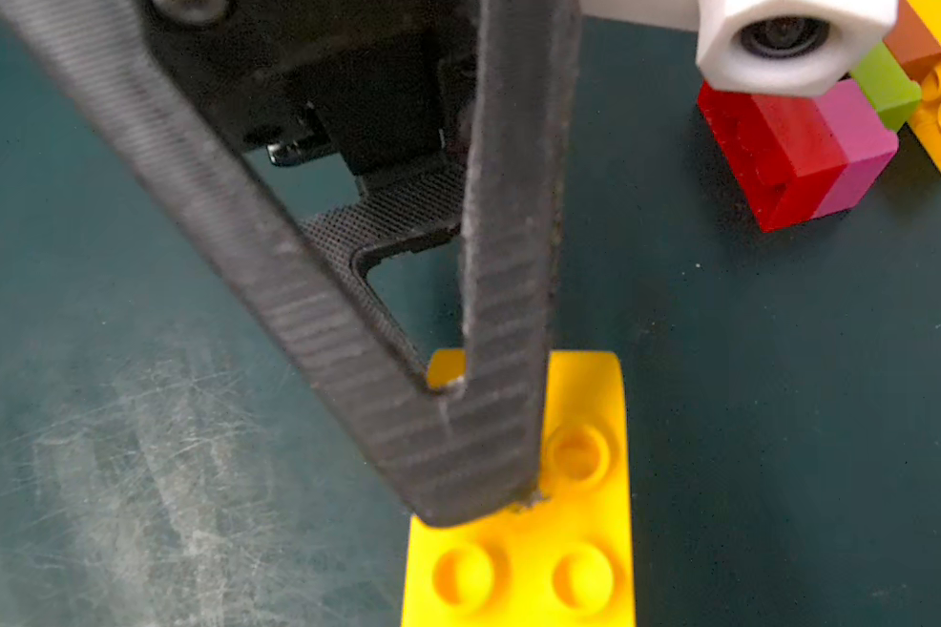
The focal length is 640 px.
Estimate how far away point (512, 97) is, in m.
0.08
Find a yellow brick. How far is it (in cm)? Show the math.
Pixel: (519, 618)
Edges: (408, 561), (631, 568)
Apparent span = sqrt((631 - 408)^2 + (568 - 561)^2) = 223 px
True span: about 3.1 cm
Depth = focal length * true span / apparent span = 640 * 3.1 / 223 = 8.9 cm
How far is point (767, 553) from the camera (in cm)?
20.4
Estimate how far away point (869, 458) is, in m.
0.22
